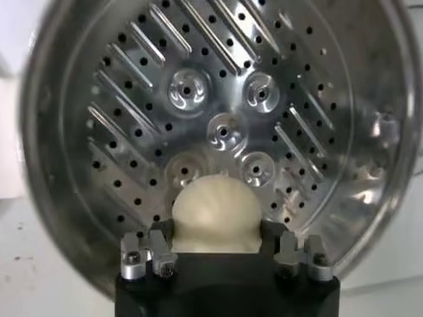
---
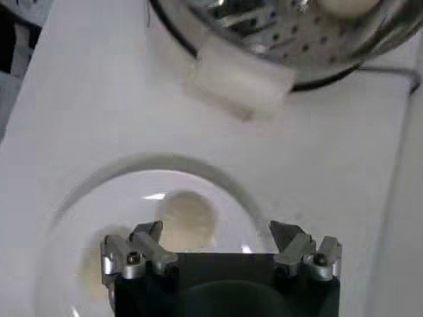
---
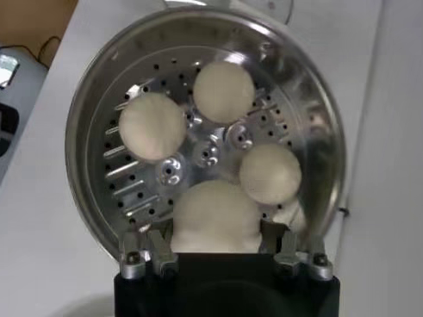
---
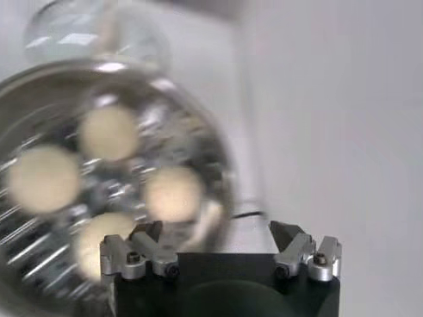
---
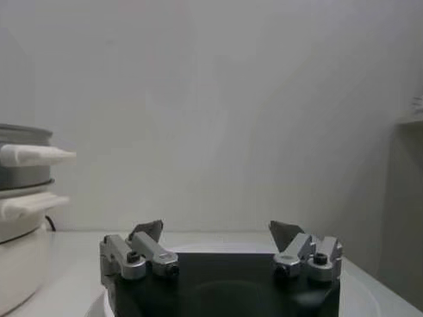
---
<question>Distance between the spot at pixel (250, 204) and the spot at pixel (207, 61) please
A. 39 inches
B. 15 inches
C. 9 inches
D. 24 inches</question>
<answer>B.</answer>
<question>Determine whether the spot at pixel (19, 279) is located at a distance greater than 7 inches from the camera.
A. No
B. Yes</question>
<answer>B.</answer>
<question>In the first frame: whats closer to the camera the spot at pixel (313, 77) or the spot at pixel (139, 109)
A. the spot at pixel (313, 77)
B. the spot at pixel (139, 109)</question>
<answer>B.</answer>
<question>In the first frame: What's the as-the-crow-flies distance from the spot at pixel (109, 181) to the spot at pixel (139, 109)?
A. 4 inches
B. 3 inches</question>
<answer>B.</answer>
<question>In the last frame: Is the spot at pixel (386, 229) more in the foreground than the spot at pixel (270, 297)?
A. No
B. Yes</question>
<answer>A.</answer>
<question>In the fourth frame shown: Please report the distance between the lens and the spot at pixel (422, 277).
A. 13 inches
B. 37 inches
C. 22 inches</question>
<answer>A.</answer>
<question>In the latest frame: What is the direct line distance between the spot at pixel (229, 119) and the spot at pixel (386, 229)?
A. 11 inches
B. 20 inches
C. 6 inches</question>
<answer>B.</answer>
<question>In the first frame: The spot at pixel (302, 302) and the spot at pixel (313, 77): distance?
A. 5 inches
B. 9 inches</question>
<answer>B.</answer>
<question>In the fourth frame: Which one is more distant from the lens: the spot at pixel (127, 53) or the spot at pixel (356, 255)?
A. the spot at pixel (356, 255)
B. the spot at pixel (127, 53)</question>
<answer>B.</answer>
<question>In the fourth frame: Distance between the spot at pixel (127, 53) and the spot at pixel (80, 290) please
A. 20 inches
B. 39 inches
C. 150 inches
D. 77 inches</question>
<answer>A.</answer>
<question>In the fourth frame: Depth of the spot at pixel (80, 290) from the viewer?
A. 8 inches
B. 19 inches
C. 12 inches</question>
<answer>C.</answer>
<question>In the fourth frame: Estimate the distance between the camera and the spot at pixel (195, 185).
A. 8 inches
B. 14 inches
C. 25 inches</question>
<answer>B.</answer>
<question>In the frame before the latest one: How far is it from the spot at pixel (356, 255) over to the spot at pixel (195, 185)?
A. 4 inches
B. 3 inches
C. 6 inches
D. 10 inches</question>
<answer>D.</answer>
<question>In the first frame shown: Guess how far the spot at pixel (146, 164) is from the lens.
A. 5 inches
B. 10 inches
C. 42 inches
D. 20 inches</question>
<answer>B.</answer>
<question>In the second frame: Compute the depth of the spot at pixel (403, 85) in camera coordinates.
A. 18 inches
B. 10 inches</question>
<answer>A.</answer>
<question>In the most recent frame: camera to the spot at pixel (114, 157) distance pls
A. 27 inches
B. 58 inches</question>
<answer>A.</answer>
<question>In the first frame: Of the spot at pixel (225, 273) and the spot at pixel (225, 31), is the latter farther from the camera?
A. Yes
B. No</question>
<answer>A.</answer>
